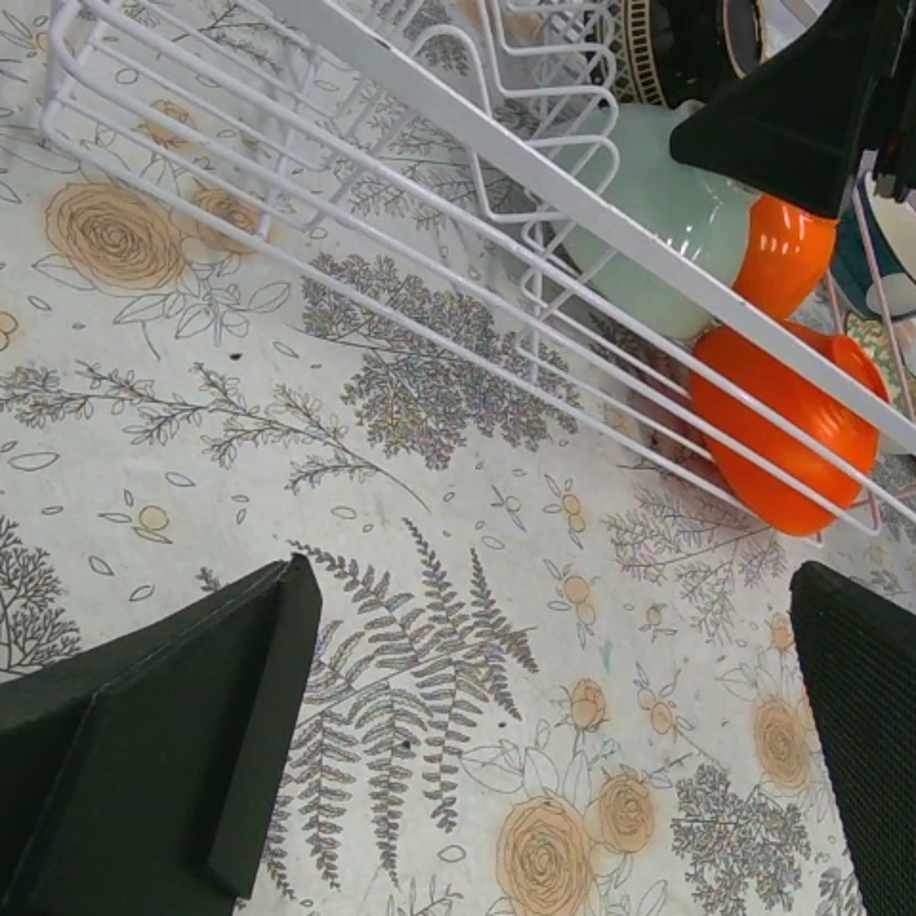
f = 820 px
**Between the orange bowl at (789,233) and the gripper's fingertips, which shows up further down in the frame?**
the gripper's fingertips

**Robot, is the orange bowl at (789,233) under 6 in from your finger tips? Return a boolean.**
false

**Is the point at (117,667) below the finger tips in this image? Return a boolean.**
true

